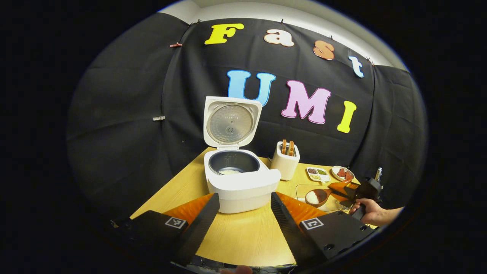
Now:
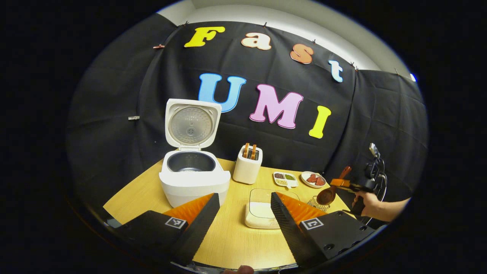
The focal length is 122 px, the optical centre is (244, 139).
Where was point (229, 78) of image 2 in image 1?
[258, 75]
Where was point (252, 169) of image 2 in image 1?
[290, 166]
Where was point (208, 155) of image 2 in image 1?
[249, 153]
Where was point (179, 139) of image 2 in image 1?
[217, 138]
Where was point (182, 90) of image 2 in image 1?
[210, 88]
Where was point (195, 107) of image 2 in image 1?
[235, 105]
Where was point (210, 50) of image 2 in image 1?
[234, 47]
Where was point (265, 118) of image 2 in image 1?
[297, 114]
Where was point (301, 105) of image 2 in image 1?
[329, 101]
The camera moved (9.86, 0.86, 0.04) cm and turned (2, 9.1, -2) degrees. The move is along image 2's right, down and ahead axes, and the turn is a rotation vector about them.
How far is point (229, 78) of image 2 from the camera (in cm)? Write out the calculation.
Same point in image 1: (258, 75)
Lens distortion: too large to triangulate
Estimated depth ≈ 73.5 cm
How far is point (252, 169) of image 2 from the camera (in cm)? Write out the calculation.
Same point in image 1: (290, 166)
Lens distortion: too large to triangulate
Estimated depth ≈ 56.8 cm
